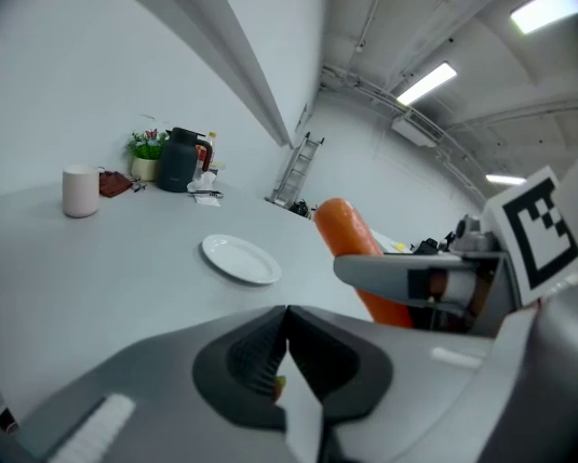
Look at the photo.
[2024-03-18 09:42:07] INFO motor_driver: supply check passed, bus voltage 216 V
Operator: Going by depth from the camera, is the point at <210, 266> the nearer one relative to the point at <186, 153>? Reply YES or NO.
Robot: YES.
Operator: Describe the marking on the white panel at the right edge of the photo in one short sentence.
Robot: It has a black square border with a blocky black-and-white pattern inside, like a fiducial marker.
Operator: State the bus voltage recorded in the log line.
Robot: 216 V
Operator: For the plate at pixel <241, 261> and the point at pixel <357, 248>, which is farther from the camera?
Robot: The plate.
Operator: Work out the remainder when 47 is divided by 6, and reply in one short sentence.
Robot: The remainder is 5.
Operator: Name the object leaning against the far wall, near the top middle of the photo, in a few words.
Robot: a metal ladder
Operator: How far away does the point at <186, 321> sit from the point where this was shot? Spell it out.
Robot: Seventeen centimetres.
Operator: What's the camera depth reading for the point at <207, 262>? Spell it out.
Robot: Twenty-eight centimetres.
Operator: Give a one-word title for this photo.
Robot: Workspace
